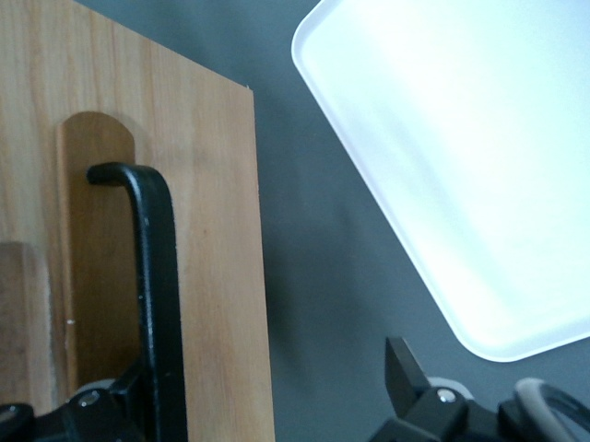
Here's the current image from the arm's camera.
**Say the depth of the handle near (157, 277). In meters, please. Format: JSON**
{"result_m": 0.120}

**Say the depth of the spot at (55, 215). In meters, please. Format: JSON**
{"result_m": 0.135}

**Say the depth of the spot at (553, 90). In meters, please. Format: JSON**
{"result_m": 0.274}

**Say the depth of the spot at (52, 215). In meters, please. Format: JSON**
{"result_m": 0.135}

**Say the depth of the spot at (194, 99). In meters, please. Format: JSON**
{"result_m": 0.202}

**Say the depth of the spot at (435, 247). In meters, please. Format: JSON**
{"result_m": 0.325}

